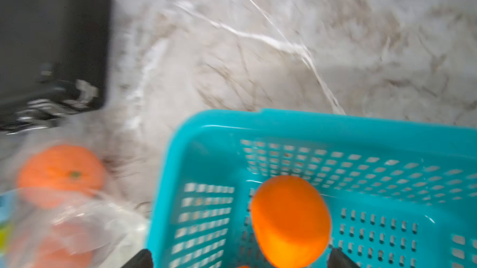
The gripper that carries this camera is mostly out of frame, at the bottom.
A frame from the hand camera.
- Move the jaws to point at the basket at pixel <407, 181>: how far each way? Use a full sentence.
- To aim the arm at the basket, jog it 12.3 centimetres right and 1.3 centimetres up.
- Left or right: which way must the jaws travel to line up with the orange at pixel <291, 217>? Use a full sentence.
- With respect to the fingers, the orange at pixel <291, 217> is located on the right.
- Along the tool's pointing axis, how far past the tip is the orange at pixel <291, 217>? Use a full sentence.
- For the fingertips to be even with the orange at pixel <291, 217>, the arm must advance 4.2 centimetres.
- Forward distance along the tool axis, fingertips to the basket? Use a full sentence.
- The approach-axis offset between the TCP and the basket is 5.0 centimetres.
